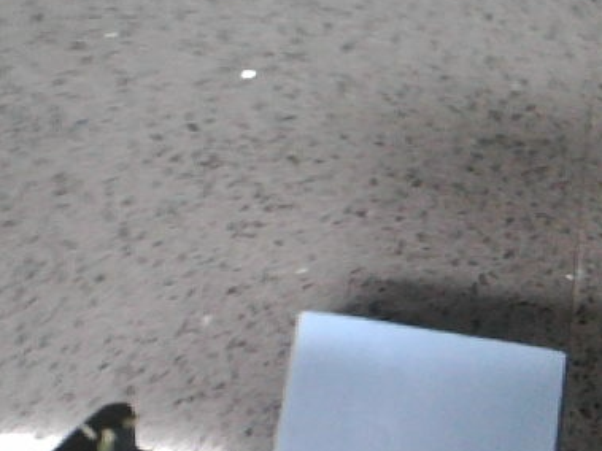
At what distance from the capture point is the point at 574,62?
0.761 feet

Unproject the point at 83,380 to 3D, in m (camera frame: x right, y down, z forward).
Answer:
(-0.062, 0.045, 0.231)

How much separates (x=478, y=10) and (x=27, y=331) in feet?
0.541

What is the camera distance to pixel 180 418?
8.91 inches

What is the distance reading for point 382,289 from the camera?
0.227m

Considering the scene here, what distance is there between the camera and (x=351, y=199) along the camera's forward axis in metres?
0.232

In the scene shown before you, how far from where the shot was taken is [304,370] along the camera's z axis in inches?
6.64

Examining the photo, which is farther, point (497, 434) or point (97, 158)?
point (97, 158)

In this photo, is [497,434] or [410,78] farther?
[410,78]

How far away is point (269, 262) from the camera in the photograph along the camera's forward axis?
0.231 metres

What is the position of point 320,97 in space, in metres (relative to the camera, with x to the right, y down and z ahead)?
(0.006, -0.039, 0.238)

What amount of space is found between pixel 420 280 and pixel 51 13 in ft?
0.460

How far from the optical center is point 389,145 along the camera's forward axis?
23.4 centimetres

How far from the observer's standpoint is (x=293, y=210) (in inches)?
9.19

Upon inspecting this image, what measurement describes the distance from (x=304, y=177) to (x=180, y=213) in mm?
38

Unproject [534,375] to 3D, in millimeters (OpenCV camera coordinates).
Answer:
(50, 32, 162)

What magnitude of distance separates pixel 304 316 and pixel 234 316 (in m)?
0.063

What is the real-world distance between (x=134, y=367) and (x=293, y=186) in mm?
70

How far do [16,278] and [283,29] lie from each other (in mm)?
109

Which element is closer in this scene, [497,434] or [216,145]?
[497,434]

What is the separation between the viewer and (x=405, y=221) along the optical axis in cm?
23.0
